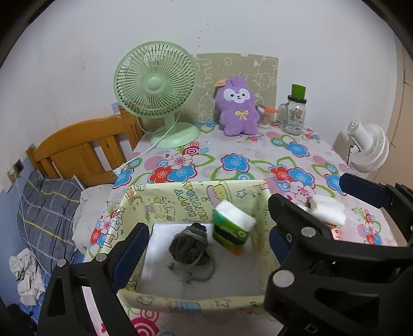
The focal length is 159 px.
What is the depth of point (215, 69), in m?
0.482
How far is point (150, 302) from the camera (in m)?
0.101
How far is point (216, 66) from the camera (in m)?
0.475
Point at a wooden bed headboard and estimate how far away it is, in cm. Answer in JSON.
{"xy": [85, 152], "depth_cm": 61.8}
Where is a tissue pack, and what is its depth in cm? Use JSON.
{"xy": [232, 227], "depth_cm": 18.7}
